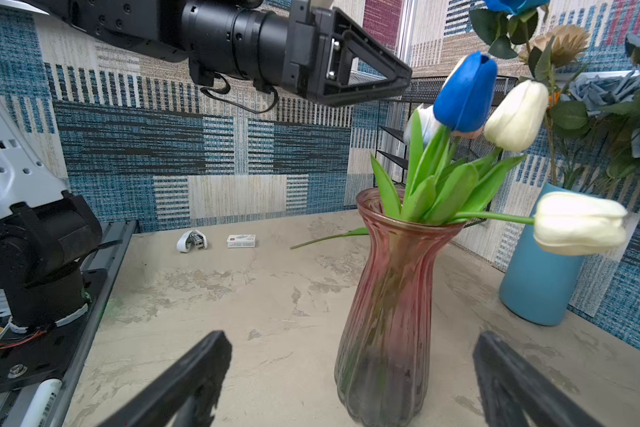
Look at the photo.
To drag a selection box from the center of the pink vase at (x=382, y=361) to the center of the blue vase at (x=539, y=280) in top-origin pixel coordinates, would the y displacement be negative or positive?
negative

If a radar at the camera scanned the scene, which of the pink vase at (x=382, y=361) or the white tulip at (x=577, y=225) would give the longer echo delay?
the pink vase

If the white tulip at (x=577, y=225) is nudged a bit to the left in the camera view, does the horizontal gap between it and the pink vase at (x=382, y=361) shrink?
yes

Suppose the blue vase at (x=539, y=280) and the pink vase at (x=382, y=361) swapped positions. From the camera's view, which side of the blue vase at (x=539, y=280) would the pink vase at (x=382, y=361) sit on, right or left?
right

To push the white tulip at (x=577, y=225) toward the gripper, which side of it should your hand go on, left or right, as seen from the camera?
right

